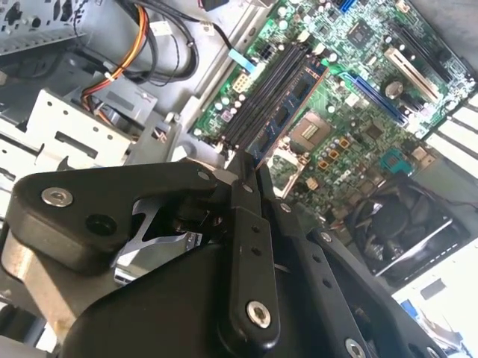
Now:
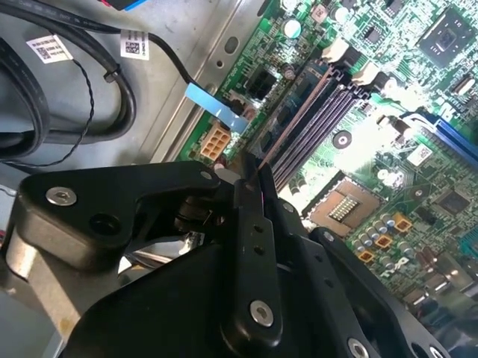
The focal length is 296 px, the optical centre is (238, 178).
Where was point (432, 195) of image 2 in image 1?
[361, 126]
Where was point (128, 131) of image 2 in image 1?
[192, 76]
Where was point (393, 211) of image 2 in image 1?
[339, 135]
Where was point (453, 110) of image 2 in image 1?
[368, 73]
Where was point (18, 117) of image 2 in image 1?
[135, 64]
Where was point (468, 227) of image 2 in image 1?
[384, 150]
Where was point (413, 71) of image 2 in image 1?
[345, 50]
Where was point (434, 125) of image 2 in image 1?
[356, 80]
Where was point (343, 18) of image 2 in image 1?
[308, 20]
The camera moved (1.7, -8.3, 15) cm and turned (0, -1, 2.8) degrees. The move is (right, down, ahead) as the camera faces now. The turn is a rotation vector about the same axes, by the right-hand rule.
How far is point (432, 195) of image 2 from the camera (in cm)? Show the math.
Match in image 1: (361, 126)
Lens distortion: small
Corrected for the turn = (361, 126) rotated by (0, 1, -2.8) degrees = (364, 119)
Parallax in y = 119 - 195 = -76 px
Pixels from centre = 119 - 178 = -59 px
Depth = (focal length · move down - pixels from centre · move ahead) / parallax = (296 · (-8.3) - (-59) · 15) / (-76) = (-2456.8 - (-885)) / (-76) = -1571.8 / (-76) = 20.7 cm
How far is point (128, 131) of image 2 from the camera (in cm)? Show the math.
Match in image 1: (192, 76)
Lens distortion: small
Corrected for the turn = (192, 76) rotated by (0, 1, -2.8) degrees = (192, 79)
Parallax in x = 192 - 128 = 64 px
Pixels from centre = 192 - 238 = -46 px
Depth = (focal length · move right - pixels from centre · move ahead) / parallax = (296 · 1.7 - (-46) · 15) / 64 = (503.2 - (-690)) / 64 = 1193.2 / 64 = 18.6 cm
